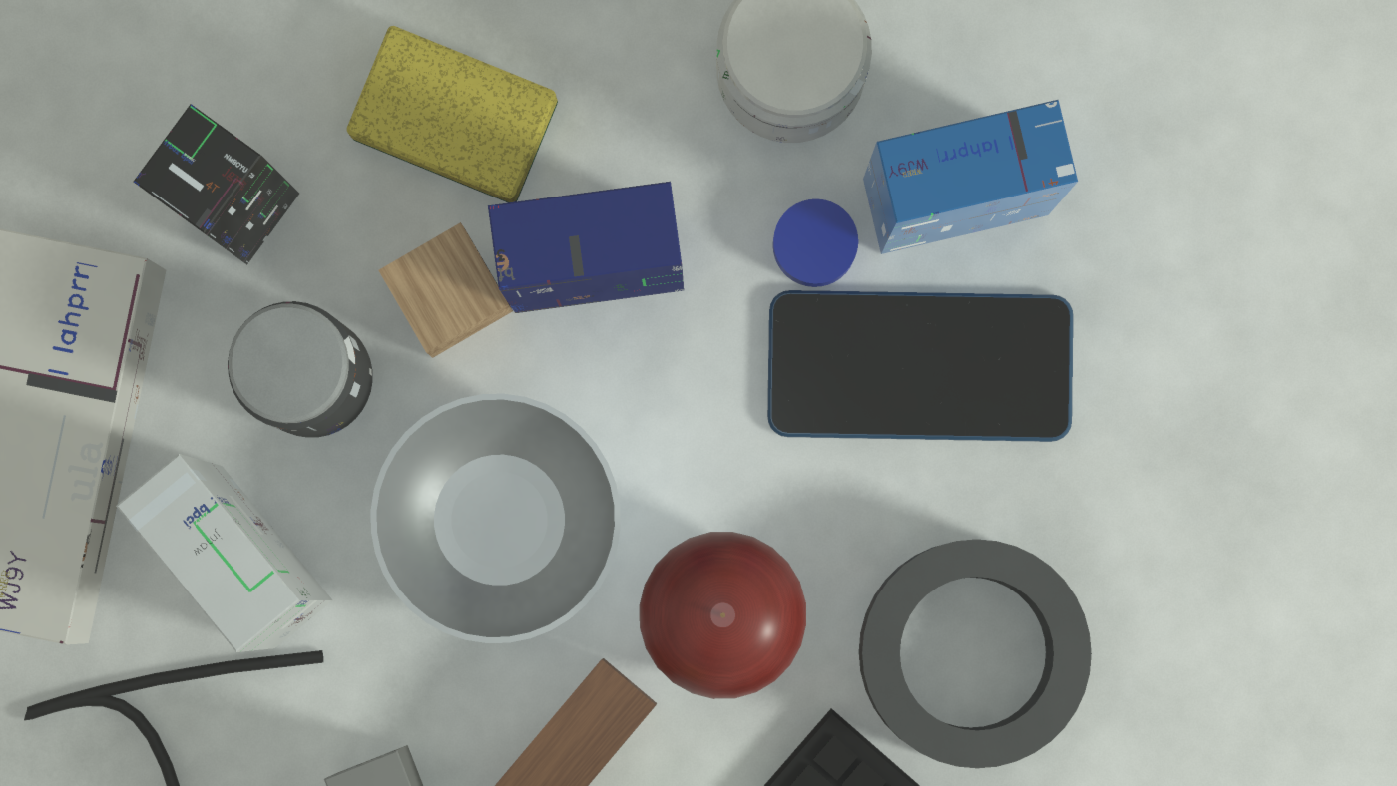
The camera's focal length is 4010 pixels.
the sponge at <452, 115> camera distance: 6.6 feet
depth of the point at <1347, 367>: 6.7 feet
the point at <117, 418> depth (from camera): 6.5 feet
